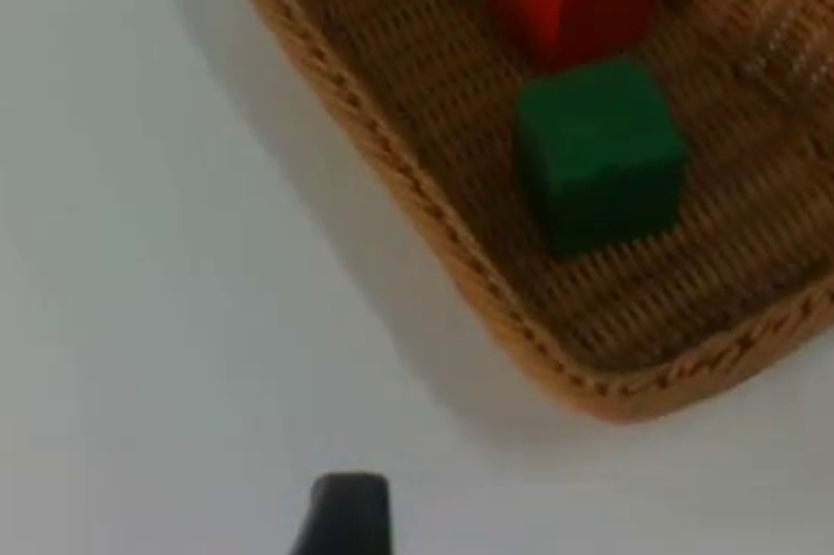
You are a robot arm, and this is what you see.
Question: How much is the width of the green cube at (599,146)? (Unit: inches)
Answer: roughly 2.5 in

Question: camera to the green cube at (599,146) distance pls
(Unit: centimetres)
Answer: The green cube at (599,146) sits about 47.9 cm away.

